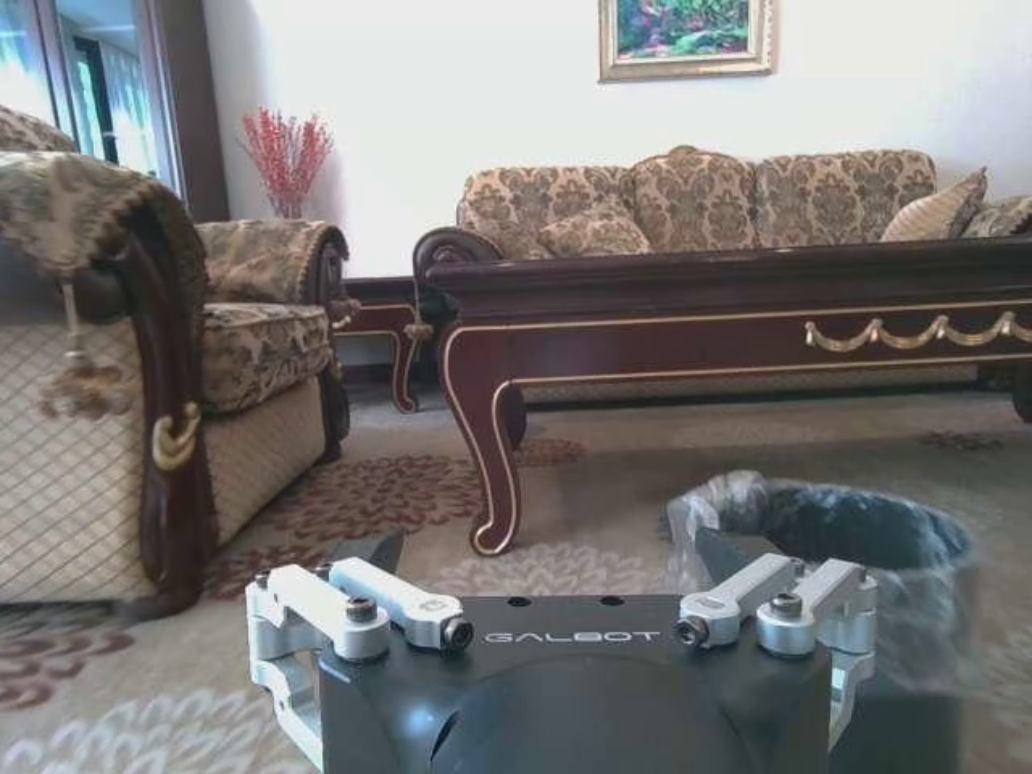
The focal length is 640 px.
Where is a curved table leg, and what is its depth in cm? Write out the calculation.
Position in the image: (474, 379)
Edges: (470, 336), (508, 547)
Span in pixels = sqrt((508 - 470)^2 + (547 - 336)^2) = 214 px
Actual span ≈ 38.1 cm
Distance = focal length * actual span / span in pixels = 640 * 38.1 / 214 = 113.9 cm
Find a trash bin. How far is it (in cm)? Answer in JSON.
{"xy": [744, 515], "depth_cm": 62.8}
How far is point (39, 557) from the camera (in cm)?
89.7
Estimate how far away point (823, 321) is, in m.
1.051
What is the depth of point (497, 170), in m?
2.742
